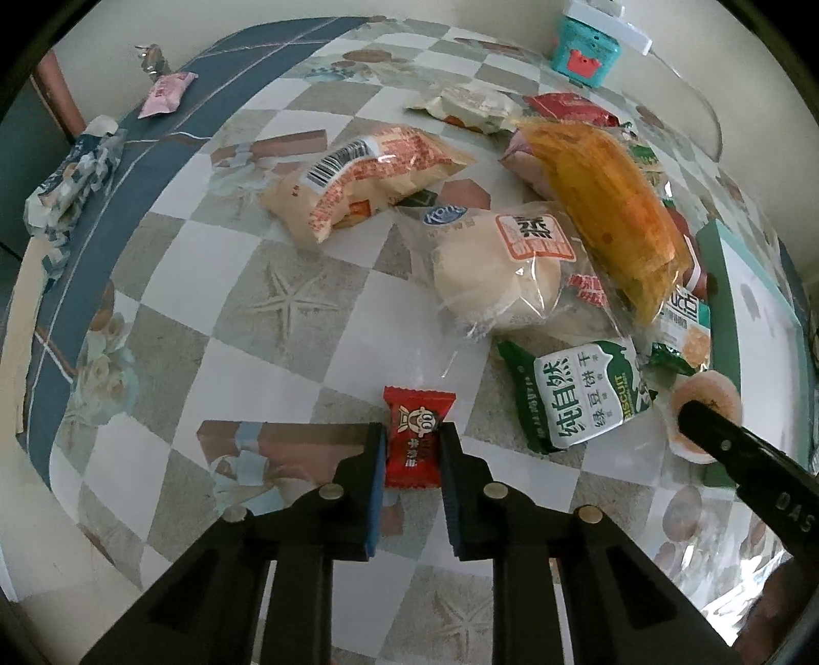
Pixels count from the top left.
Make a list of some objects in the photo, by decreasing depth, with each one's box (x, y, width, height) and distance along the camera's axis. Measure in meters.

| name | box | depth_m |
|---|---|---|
| beige snack bag | [407, 81, 116, 54] | 0.171 |
| red snack packet | [524, 93, 96, 34] | 0.163 |
| beige snack bag | [260, 125, 215, 118] | 0.130 |
| green white snack packet | [498, 337, 154, 116] | 0.115 |
| red snack packet | [383, 386, 73, 103] | 0.111 |
| round bread in plastic | [434, 213, 128, 116] | 0.111 |
| orange packaged bread | [519, 119, 173, 205] | 0.107 |

